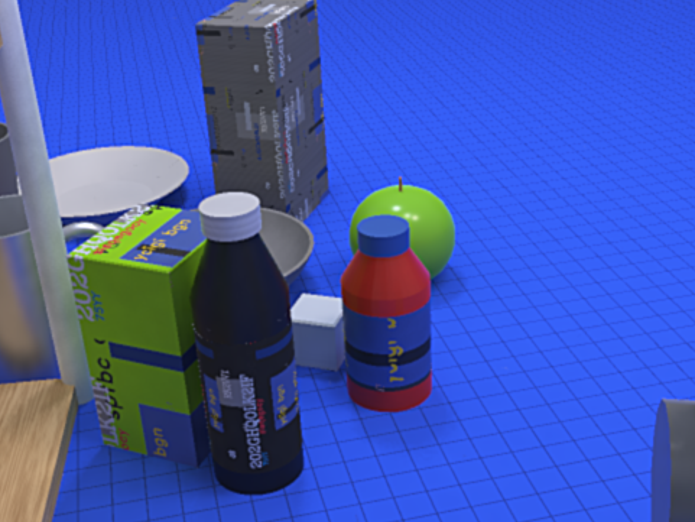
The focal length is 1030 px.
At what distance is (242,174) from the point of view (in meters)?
0.83

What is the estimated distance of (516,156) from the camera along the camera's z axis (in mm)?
975

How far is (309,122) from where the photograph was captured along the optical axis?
858 millimetres

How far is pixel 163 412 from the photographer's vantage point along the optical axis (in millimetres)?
573

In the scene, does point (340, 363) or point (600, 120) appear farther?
point (600, 120)

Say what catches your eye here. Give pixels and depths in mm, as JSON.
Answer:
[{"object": "block", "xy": [318, 331], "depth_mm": 653}, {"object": "mug", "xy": [6, 288], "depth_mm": 634}, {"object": "bottle", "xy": [386, 318], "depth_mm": 592}, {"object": "box", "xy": [266, 101], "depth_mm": 793}]

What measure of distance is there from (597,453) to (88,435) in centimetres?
29.8

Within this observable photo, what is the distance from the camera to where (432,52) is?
1299 millimetres

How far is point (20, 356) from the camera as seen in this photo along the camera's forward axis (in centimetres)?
65.7

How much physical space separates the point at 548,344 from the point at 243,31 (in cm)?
32.3

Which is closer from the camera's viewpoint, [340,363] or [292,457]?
[292,457]

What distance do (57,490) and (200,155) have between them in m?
0.51

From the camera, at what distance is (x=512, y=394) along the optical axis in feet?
2.08

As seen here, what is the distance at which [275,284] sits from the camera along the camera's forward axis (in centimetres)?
51.8

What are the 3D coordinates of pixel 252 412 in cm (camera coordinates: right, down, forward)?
(-5.0, 7.9, 53.5)

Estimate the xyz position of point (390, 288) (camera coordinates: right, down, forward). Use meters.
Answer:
(0.025, 0.016, 0.587)

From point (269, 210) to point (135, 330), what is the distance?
0.27 metres

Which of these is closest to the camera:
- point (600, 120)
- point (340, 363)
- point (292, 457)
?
point (292, 457)
